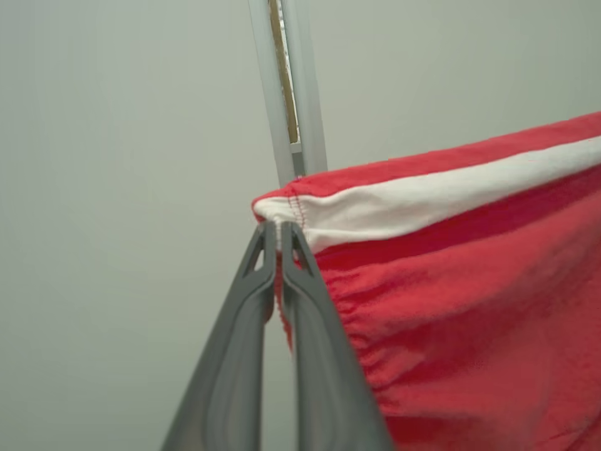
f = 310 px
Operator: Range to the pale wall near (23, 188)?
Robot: 37.4 cm
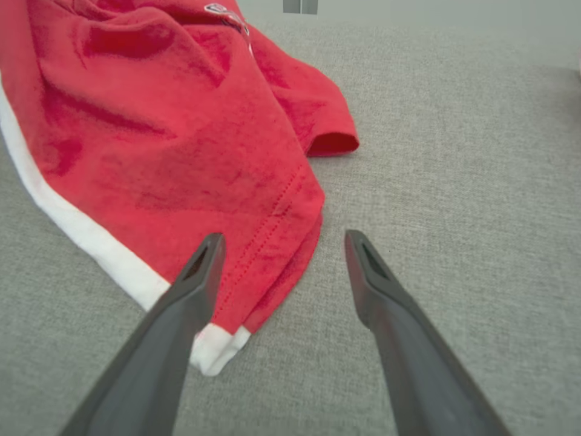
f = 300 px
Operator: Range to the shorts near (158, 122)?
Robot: 13.9 cm
